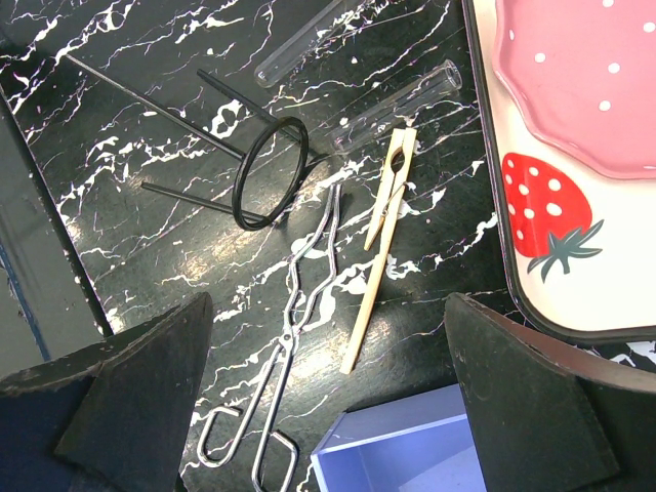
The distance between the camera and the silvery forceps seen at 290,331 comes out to 0.300m.
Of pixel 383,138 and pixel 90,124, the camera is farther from pixel 90,124.
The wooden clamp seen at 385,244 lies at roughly 0.280m from the camera.
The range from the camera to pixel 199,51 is 0.341m.
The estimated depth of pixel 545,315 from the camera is 0.251m.
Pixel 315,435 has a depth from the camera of 0.292m.
